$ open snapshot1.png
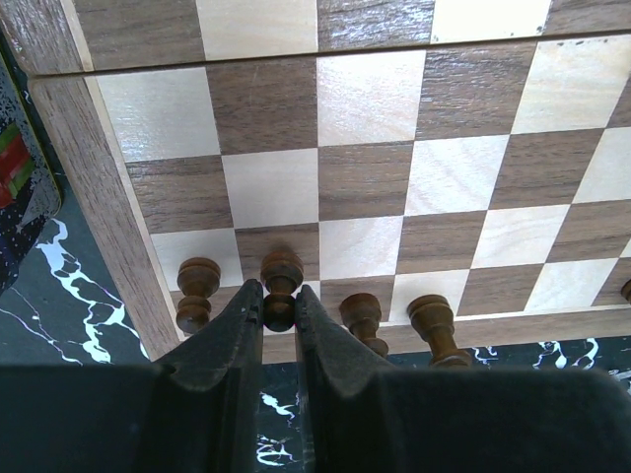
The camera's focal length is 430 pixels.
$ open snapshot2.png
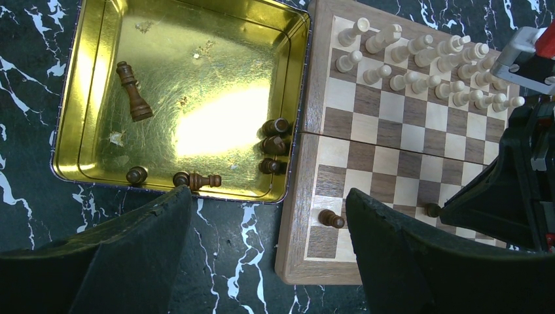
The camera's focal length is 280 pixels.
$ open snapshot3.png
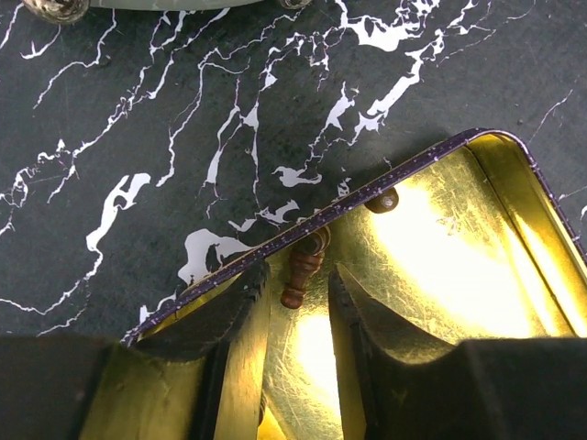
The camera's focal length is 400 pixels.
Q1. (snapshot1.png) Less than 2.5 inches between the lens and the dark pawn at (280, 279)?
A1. nope

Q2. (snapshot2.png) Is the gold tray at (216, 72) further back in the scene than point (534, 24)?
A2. nope

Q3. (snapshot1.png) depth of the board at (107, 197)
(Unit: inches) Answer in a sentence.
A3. The distance between the lens and the board at (107, 197) is 5.4 inches.

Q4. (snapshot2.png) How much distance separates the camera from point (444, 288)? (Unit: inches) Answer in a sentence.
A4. Point (444, 288) appears at a camera distance of 2.5 inches.

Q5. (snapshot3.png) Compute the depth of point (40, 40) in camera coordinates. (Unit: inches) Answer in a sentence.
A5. The distance between the lens and point (40, 40) is 7.9 inches.

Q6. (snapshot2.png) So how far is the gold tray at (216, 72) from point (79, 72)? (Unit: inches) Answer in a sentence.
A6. The distance from the gold tray at (216, 72) to point (79, 72) is 4.3 inches.

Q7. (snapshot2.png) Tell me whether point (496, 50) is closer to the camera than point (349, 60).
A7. nope

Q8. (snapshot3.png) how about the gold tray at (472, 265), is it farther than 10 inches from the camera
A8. nope

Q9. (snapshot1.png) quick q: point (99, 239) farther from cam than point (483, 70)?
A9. yep

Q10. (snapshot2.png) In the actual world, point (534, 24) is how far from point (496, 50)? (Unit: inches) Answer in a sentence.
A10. Measured point to point, point (534, 24) and point (496, 50) are 3.4 inches apart.

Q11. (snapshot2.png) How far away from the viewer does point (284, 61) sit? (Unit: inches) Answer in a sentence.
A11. The distance between the lens and point (284, 61) is 11.2 inches.

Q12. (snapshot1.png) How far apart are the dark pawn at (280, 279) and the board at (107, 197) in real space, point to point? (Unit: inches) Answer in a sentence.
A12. From the dark pawn at (280, 279) to the board at (107, 197) it is 2.6 inches.

